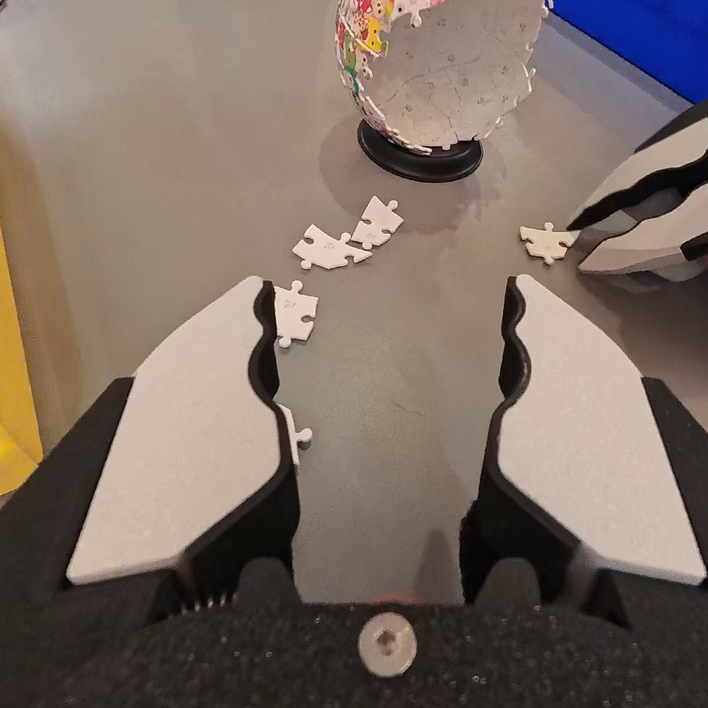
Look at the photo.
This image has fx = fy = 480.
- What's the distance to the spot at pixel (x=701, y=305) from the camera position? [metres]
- ~0.271 m.
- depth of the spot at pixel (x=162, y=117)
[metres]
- ~0.317 m.
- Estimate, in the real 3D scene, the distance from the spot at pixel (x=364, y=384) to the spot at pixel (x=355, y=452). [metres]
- ~0.033 m.
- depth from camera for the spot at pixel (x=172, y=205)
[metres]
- ~0.276 m.
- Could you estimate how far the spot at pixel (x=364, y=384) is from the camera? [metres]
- ~0.228 m.
